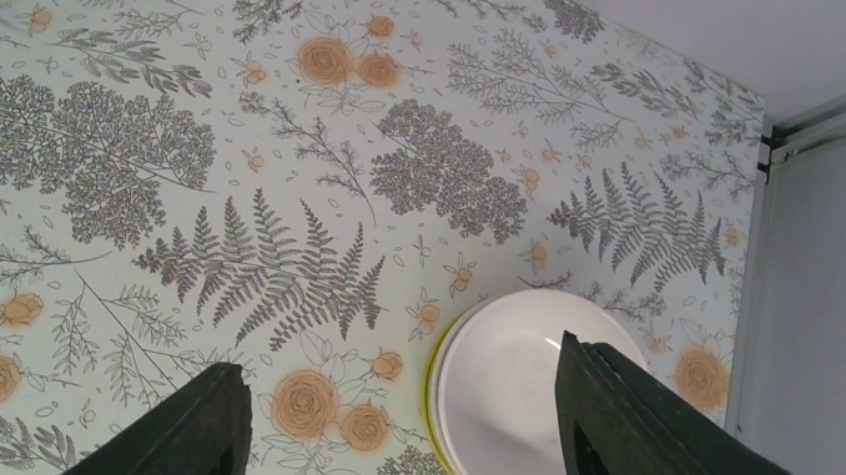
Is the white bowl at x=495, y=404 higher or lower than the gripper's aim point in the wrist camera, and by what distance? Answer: Should be 16.0 cm down.
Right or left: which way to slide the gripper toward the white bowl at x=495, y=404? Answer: right
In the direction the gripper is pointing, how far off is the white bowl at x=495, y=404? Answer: About 15.2 cm, forward only.
